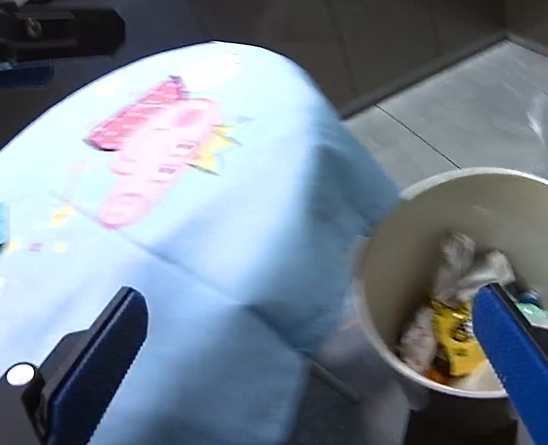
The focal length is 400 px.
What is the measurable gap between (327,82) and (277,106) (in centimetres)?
89.1

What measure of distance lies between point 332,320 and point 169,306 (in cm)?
8.7

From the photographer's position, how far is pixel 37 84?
0.195 metres

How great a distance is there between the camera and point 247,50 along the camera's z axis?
0.410 metres

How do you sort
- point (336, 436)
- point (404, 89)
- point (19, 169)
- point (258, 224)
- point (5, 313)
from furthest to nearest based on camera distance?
point (404, 89), point (336, 436), point (19, 169), point (5, 313), point (258, 224)

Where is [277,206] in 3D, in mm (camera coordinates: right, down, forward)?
(2, -9, 229)

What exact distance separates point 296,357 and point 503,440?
33.3cm

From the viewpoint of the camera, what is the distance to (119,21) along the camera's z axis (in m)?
0.125

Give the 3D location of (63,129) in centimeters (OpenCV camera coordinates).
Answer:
(-28.0, -11.3, 46.8)

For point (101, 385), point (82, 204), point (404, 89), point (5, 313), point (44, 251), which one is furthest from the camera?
point (404, 89)

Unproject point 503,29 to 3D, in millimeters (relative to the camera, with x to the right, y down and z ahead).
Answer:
(846, -702, 1186)

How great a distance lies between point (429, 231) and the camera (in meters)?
0.348

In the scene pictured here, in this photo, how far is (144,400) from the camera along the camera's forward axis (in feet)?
0.569

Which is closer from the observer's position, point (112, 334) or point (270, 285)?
point (112, 334)

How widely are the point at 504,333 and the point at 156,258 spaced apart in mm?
194

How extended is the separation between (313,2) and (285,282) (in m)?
0.963

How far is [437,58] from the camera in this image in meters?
1.185

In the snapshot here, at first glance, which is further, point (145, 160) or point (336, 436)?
point (336, 436)

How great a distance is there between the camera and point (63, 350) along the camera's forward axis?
0.275ft

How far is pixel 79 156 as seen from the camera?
1.262 feet

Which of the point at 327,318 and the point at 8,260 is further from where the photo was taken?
the point at 8,260

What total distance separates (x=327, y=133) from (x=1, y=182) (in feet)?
1.430

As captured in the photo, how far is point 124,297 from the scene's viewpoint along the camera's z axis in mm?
108
